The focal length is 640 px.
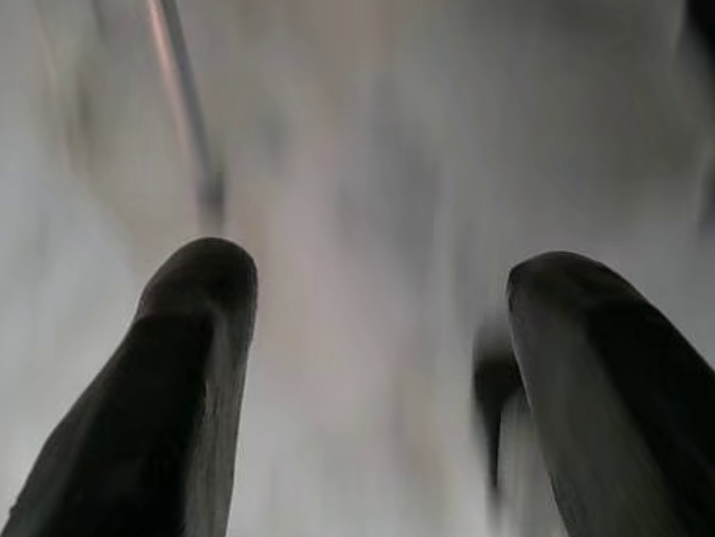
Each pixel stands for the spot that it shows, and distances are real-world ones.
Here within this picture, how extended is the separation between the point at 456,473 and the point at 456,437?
0.032 metres

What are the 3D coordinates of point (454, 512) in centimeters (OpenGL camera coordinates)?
(8.7, -22.0, -58.3)

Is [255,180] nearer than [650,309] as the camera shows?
No

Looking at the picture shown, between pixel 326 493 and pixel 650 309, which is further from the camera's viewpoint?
pixel 326 493

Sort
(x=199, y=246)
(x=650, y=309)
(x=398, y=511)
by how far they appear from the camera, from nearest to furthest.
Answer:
(x=650, y=309)
(x=199, y=246)
(x=398, y=511)

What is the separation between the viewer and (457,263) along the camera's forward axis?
0.607m

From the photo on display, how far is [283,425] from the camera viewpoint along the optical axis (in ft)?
2.021

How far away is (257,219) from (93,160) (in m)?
0.217

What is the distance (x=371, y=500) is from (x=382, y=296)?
188 millimetres

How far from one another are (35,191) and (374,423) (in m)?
0.464

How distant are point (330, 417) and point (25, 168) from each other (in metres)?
0.455

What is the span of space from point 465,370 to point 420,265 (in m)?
0.106

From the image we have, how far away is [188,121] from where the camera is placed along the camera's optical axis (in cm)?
66.8

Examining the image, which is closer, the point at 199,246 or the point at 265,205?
the point at 199,246

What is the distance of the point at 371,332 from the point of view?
2.001 ft

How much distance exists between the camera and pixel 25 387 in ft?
2.250

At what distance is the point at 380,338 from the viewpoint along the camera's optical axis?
0.608m

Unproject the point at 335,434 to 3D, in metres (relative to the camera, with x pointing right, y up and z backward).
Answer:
(-0.022, -0.157, -0.607)

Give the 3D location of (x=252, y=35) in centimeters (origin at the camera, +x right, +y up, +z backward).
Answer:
(-11.6, 25.7, -68.9)

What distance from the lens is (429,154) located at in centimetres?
64.2

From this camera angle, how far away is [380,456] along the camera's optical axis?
0.598 meters

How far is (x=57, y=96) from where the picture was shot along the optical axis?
28.34 inches

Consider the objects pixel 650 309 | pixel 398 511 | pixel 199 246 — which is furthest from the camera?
pixel 398 511
